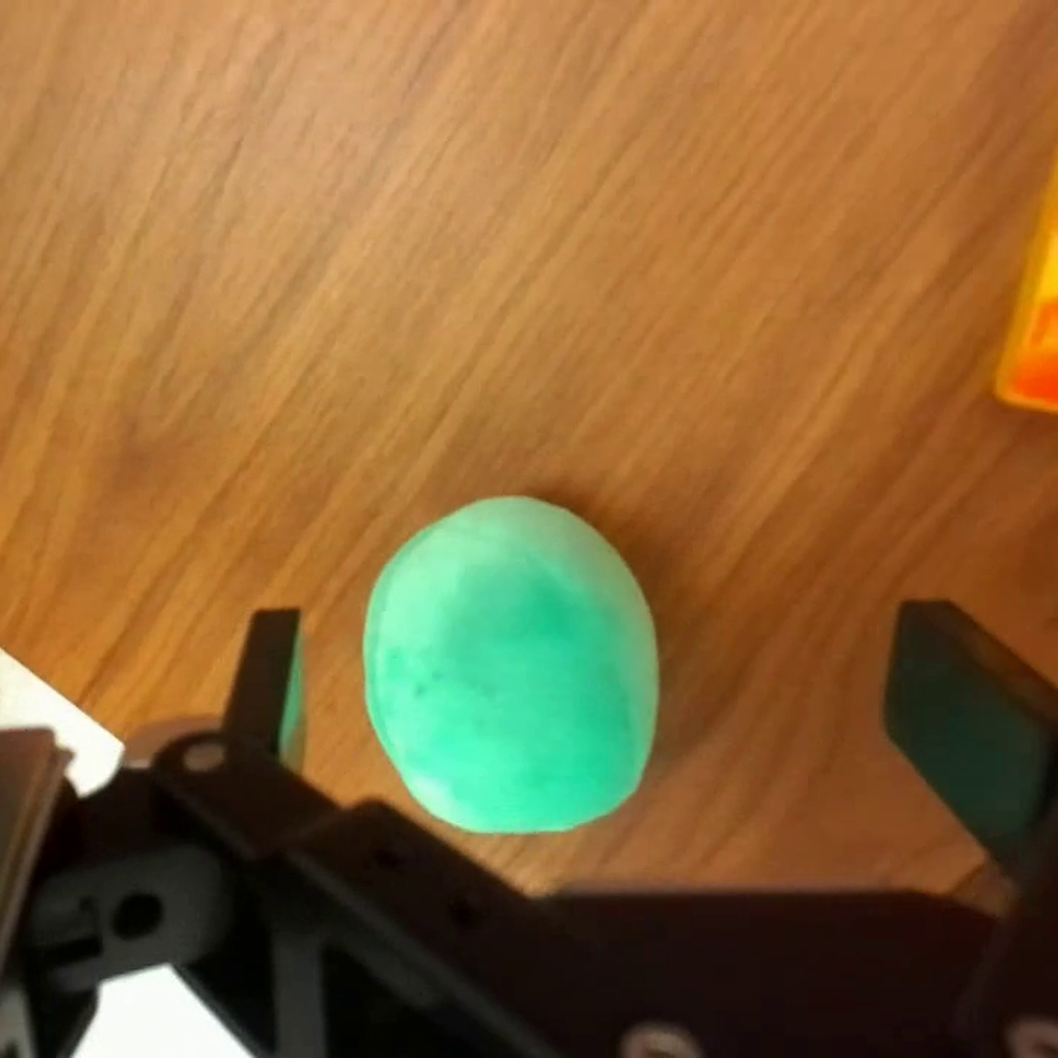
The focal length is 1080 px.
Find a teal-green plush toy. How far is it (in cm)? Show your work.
Position in the image: (509, 634)
Edges: (511, 497), (511, 832)
Size in the image = 832 - 497 = 335 px
Physical size ≈ 7.0 cm
Distance = focal length · physical size / size in the image = 1080 · 7.0 / 335 = 22.6 cm
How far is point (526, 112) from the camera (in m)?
0.230
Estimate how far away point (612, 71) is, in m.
0.223
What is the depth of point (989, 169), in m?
0.208
